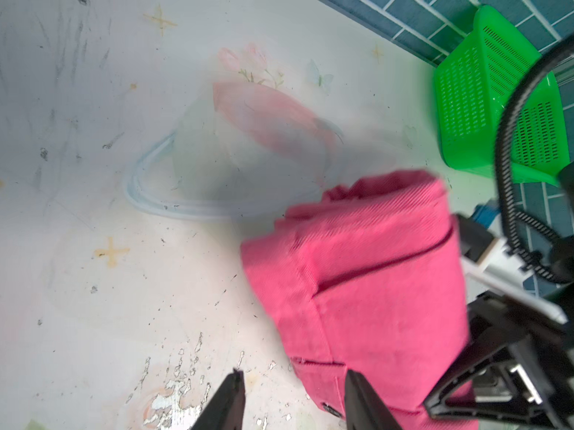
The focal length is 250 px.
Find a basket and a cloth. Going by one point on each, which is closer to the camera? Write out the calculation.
Basket: at (479, 75), depth: about 41.0 cm
Cloth: at (354, 273), depth: about 14.4 cm
Depths: 14.4 < 41.0
Answer: cloth
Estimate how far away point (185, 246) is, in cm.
23.8
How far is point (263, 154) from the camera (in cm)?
28.9
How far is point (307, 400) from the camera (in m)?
0.284
